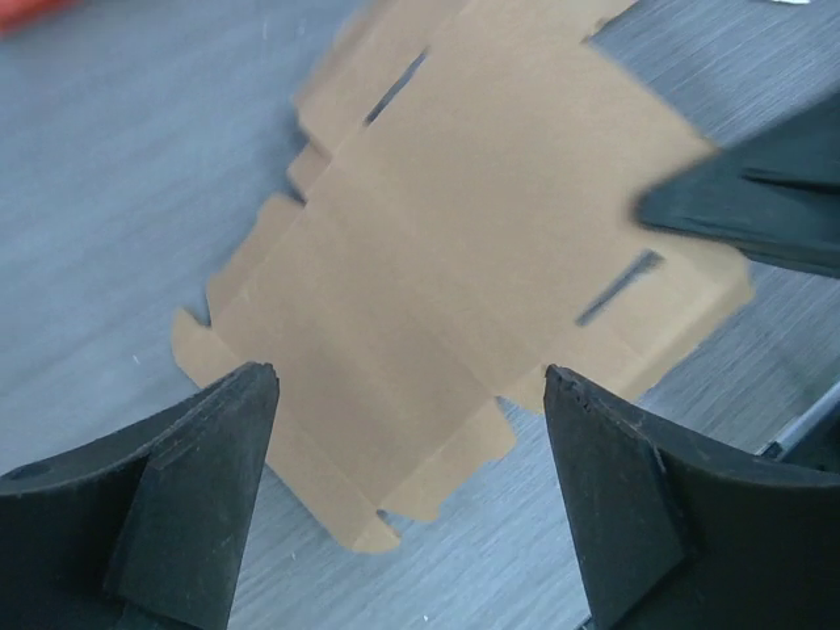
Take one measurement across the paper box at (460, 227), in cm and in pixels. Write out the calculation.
Real size ≈ 21.4 cm
Opposite edges: (246, 360), (661, 103)
Size in pixels = sqrt((661 - 246)^2 + (360 - 103)^2) = 488 px
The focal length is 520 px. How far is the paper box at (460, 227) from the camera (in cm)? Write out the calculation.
Distance = focal length * real size / size in pixels = 520 * 21.4 / 488 = 22.8 cm
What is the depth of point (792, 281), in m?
0.343
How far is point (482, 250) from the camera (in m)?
0.212
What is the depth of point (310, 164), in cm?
24.3
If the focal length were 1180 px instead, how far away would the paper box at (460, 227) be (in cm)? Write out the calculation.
Distance = focal length * real size / size in pixels = 1180 * 21.4 / 488 = 51.7 cm
